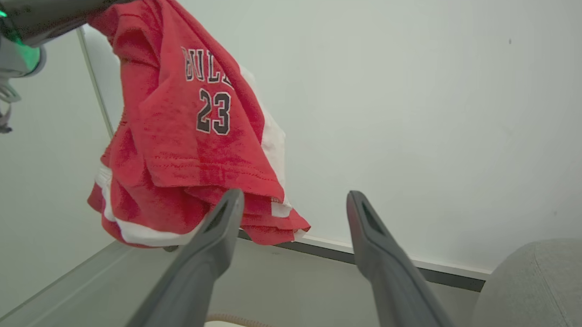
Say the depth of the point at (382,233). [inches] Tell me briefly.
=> Relative to the camera, the point at (382,233) sits at a depth of 3.2 in.
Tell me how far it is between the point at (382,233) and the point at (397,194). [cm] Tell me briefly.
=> The real-world distance between the point at (382,233) and the point at (397,194) is approximately 62.0 cm.
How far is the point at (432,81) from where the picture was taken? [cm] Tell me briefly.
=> The estimated depth of the point at (432,81) from the camera is 53.6 cm.
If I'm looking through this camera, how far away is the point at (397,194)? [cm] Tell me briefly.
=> The point at (397,194) appears at a camera distance of 65.2 cm.
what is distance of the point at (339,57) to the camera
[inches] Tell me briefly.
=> The distance from the camera to the point at (339,57) is 23.6 in.
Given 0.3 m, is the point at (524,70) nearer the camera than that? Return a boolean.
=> False
